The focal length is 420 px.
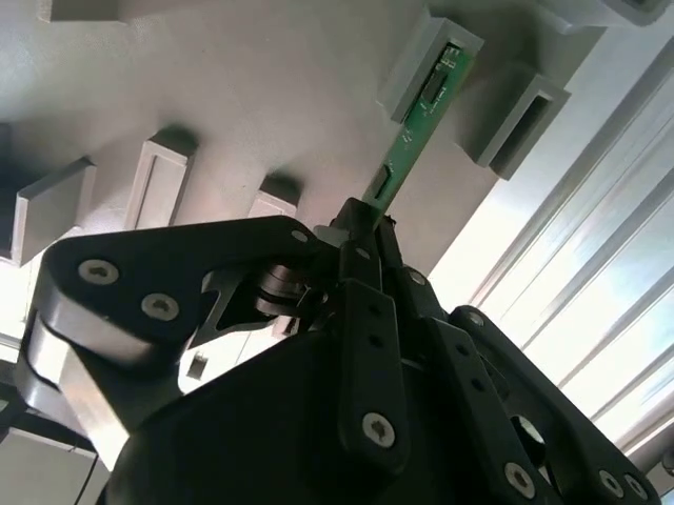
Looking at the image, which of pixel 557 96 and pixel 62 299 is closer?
pixel 62 299

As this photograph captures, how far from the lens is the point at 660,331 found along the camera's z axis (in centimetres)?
22.5

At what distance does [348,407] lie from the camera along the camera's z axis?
0.066 meters

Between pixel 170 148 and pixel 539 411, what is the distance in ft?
0.501

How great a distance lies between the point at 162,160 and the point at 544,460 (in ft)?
0.526

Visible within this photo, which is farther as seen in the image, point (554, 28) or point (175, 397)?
point (554, 28)

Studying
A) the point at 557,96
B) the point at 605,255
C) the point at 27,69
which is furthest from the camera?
the point at 605,255

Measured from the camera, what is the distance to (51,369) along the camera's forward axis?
0.246 ft

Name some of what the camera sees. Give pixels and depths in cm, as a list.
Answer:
- stick (420, 126): 14.6 cm
- gray slotted holder (429, 64): 13.5 cm

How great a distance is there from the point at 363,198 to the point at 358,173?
0.055 feet

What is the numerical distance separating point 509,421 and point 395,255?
68 mm

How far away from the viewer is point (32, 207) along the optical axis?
0.487ft

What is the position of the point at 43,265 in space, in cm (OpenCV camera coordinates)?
(-5.0, 0.3, 7.1)

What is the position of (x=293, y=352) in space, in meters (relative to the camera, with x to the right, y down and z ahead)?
(-0.008, 0.020, 0.082)

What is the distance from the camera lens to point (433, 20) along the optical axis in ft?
0.459

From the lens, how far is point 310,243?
0.123 meters

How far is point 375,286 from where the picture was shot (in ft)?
0.361

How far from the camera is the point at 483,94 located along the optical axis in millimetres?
159
